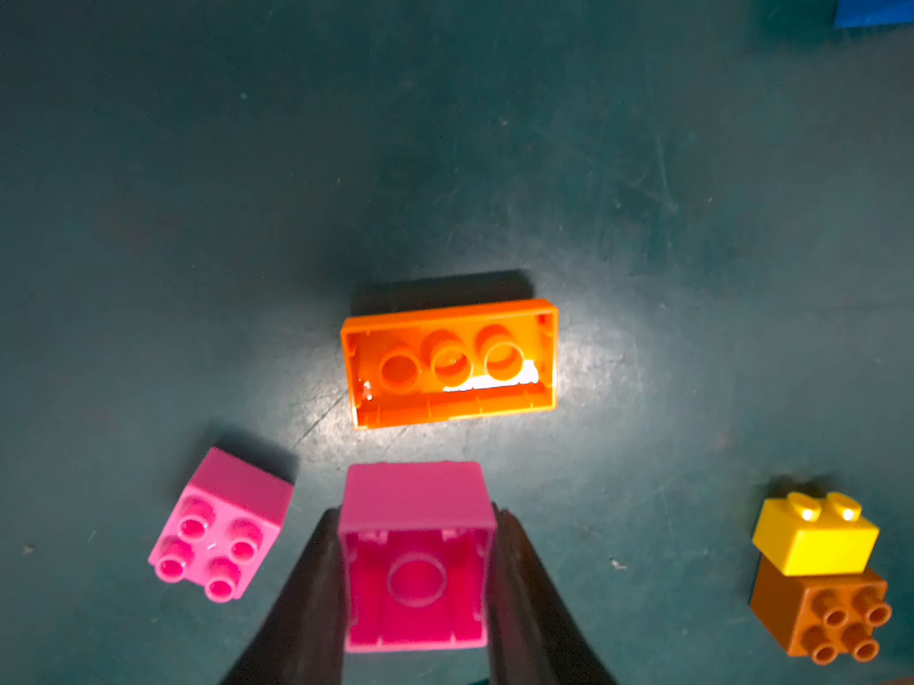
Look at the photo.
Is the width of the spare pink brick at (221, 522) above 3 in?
no
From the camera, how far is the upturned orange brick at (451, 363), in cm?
About 12.7 cm.
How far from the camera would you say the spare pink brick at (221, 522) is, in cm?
12.8 cm or so.
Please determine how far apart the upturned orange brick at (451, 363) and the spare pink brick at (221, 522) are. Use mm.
85 mm
